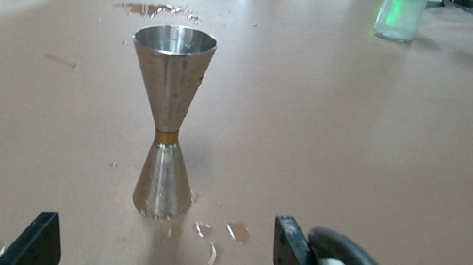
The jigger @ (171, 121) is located 7 centimetres from the end effector's fingertips.
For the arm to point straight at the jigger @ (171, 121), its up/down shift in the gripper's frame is 4 centimetres up.
